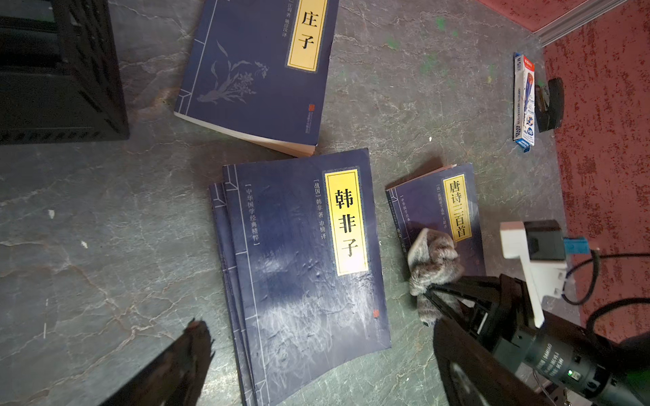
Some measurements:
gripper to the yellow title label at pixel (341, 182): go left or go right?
Right.
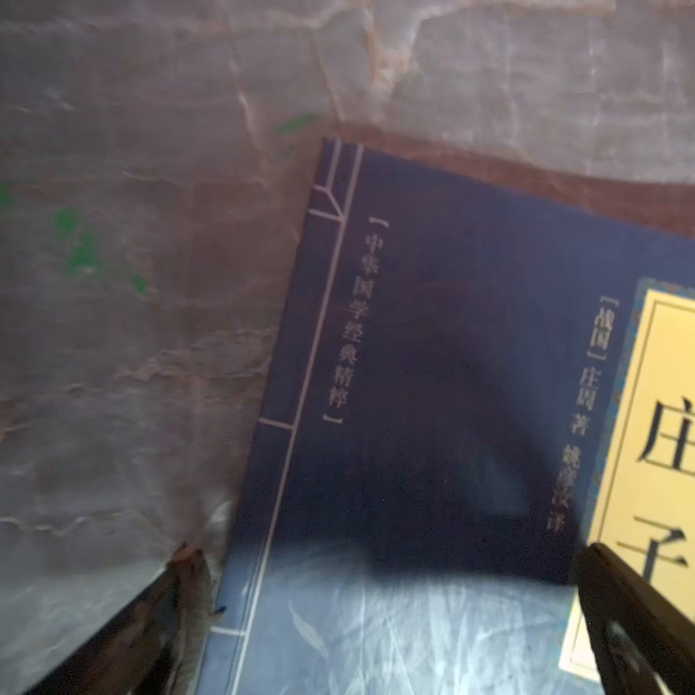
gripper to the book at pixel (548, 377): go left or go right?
Right.
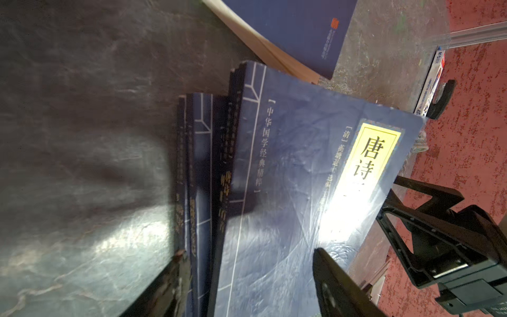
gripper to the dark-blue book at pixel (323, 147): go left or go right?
Right.
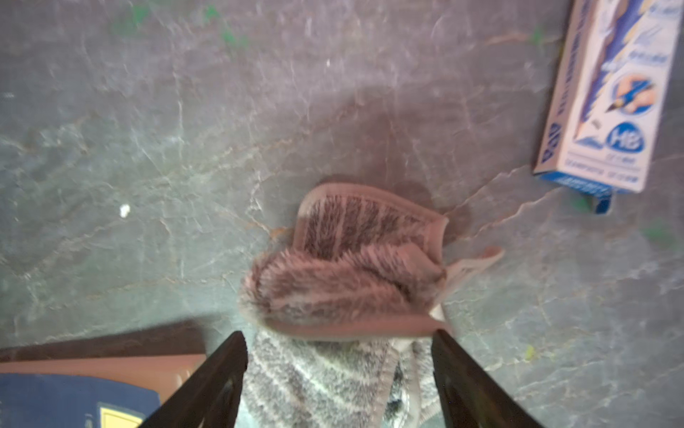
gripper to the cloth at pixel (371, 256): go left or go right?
Right.
